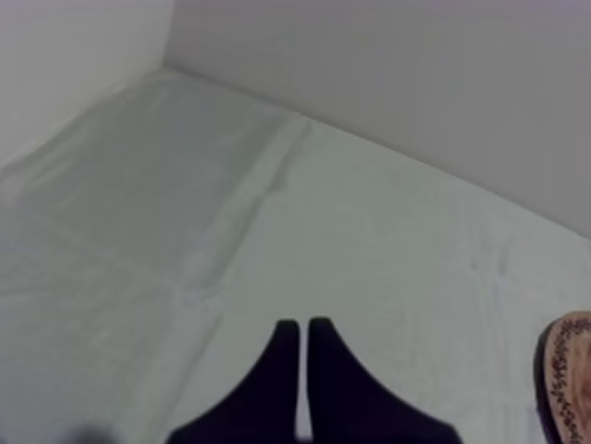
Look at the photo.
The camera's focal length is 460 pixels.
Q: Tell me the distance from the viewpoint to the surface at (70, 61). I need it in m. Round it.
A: 0.47
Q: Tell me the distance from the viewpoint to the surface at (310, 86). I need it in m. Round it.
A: 0.63
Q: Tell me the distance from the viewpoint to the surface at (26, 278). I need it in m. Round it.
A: 0.32
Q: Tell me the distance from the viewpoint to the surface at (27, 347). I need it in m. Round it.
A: 0.28
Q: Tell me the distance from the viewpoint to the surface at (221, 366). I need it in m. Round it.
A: 0.31
